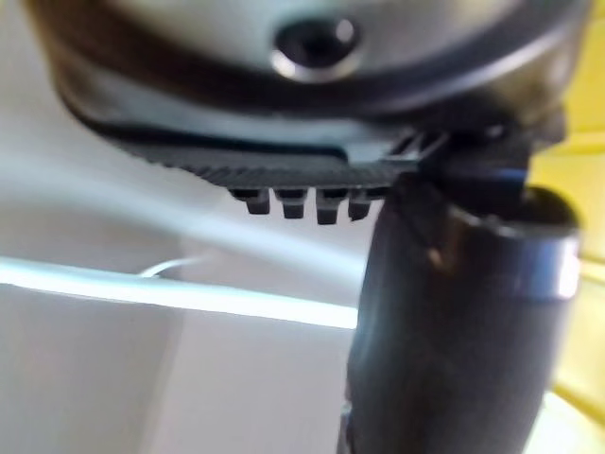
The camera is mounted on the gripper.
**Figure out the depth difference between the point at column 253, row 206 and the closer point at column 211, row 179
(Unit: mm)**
~47 mm

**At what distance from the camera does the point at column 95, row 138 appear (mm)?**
~173 mm

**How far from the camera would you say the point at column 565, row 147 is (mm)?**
~167 mm

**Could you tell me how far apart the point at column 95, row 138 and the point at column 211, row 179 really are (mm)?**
~155 mm

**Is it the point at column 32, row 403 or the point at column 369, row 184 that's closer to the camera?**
The point at column 369, row 184

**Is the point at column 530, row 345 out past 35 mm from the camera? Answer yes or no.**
Yes

